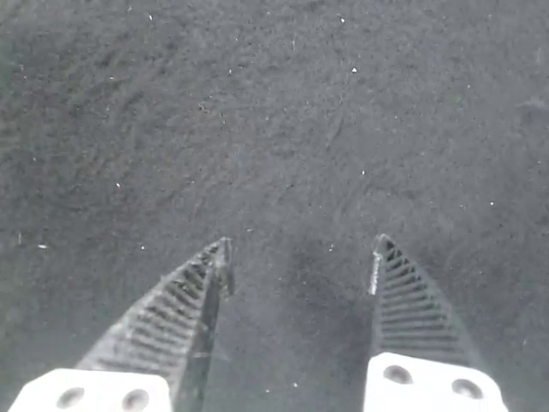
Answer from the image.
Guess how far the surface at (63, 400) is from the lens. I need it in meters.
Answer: 0.071 m
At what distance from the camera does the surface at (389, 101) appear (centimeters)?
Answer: 17.0 cm
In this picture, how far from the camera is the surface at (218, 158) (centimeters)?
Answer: 16.6 cm
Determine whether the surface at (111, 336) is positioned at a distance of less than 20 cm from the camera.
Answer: yes
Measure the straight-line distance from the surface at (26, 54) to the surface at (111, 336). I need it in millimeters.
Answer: 140 mm
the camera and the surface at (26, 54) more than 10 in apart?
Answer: no
